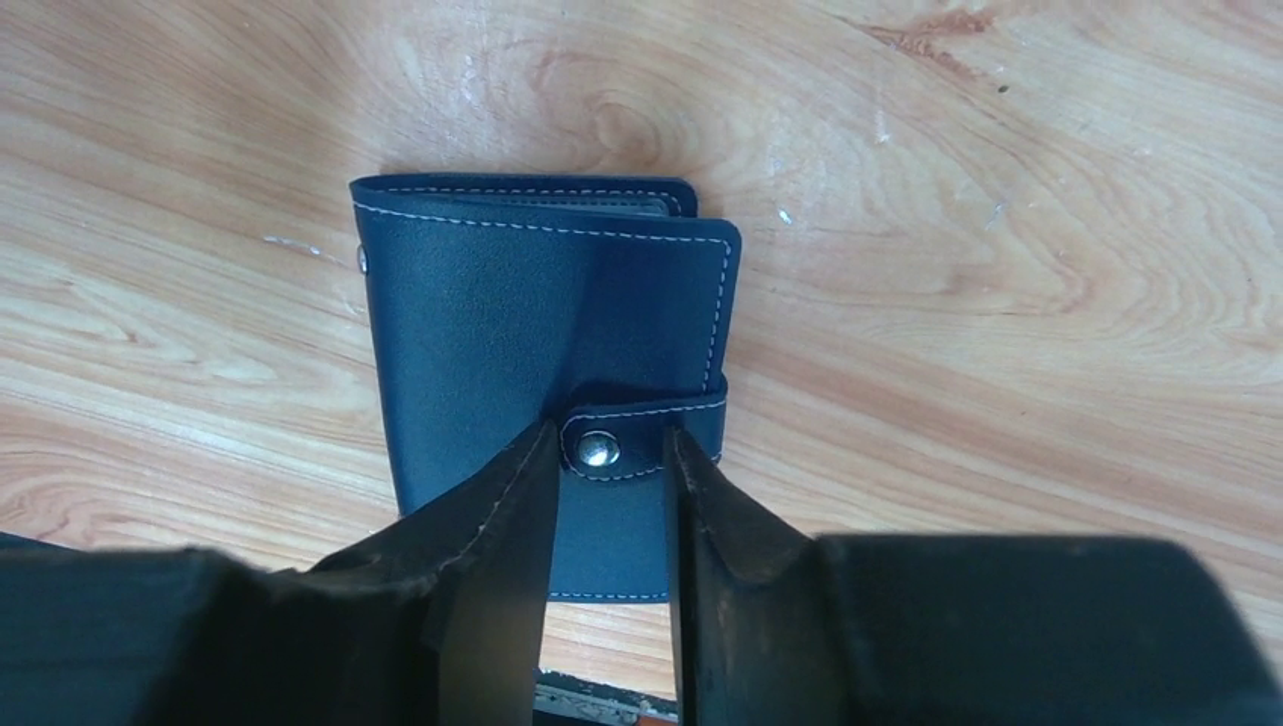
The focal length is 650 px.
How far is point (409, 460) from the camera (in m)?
0.156
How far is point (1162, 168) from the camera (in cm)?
13.5
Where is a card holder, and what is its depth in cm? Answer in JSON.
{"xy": [549, 280], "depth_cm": 13.5}
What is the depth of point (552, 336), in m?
0.140
